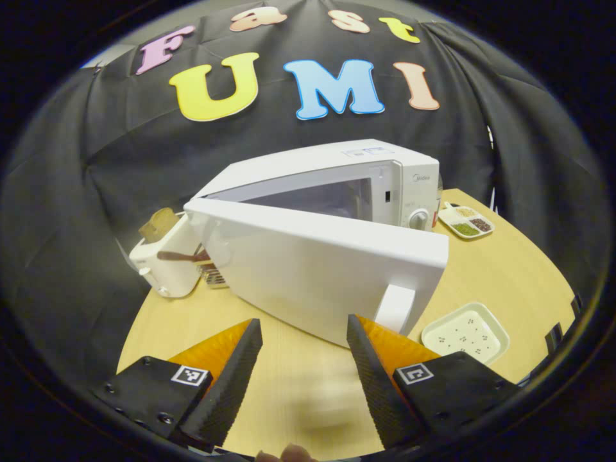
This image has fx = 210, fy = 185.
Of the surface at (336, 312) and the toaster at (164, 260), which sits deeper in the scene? the toaster at (164, 260)
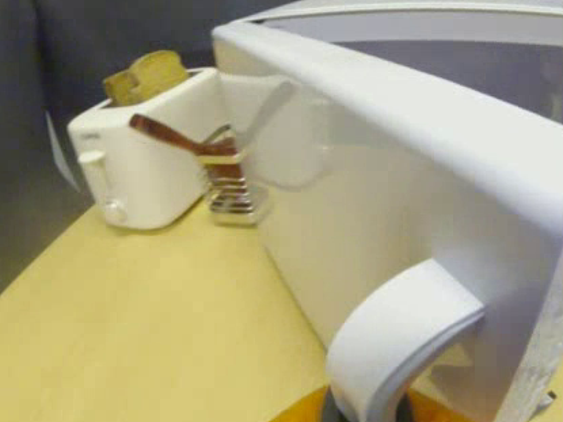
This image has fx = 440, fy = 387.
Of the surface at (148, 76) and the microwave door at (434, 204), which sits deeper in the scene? the surface at (148, 76)
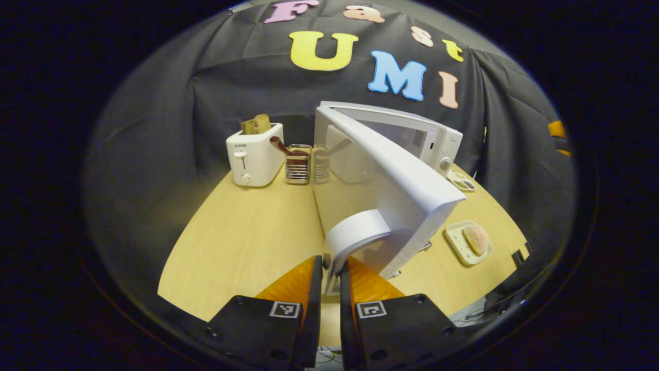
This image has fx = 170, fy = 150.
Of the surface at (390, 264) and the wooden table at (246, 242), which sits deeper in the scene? the wooden table at (246, 242)
